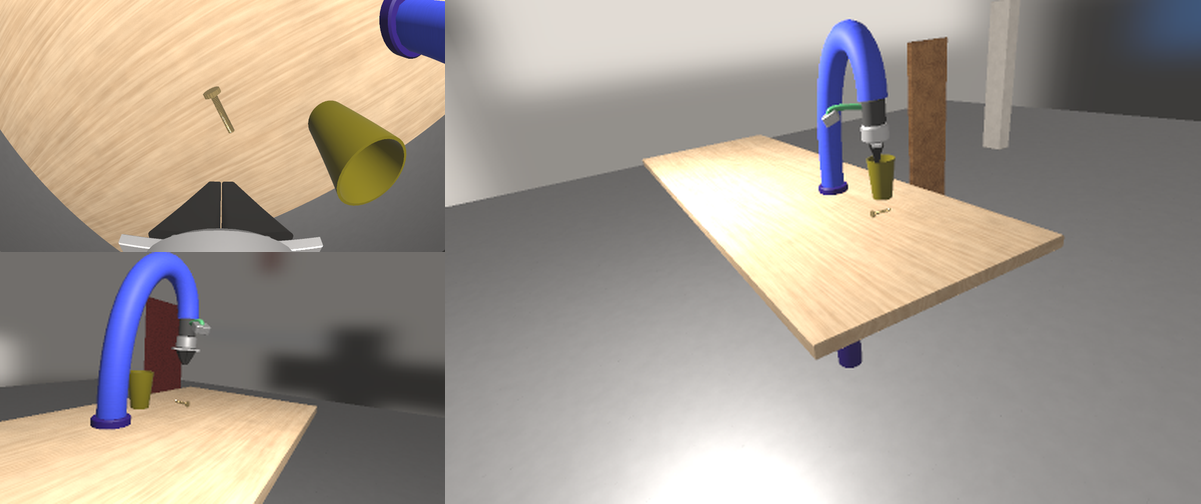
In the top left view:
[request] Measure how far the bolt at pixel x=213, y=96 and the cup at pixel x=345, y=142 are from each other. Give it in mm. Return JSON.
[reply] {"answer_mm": 137}
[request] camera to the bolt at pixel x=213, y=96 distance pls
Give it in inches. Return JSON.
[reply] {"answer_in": 9.2}
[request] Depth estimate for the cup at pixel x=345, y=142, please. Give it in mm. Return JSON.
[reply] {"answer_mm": 174}
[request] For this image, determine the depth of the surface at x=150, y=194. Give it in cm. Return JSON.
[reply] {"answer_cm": 31.9}
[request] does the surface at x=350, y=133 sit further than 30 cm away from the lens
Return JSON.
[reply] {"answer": false}
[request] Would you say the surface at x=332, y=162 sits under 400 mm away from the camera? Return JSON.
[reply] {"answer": true}
